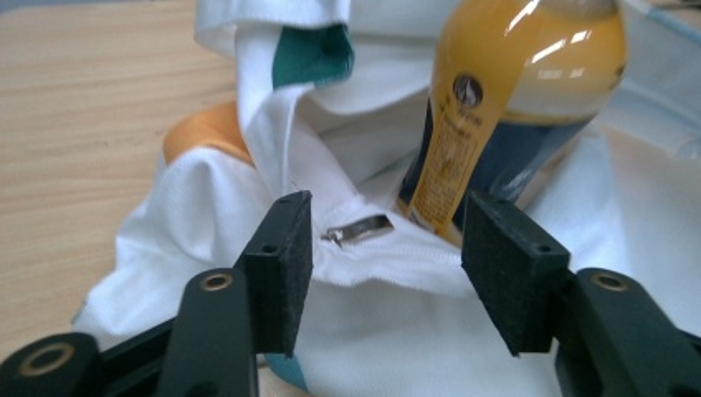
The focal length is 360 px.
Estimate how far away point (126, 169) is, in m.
0.22
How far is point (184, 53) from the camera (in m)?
0.31
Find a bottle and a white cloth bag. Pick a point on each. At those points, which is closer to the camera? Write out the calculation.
Bottle: at (529, 63), depth ~ 10.0 cm
White cloth bag: at (400, 338), depth ~ 16.5 cm
Depths: 10.0 < 16.5
Closer: bottle
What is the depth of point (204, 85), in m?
0.28
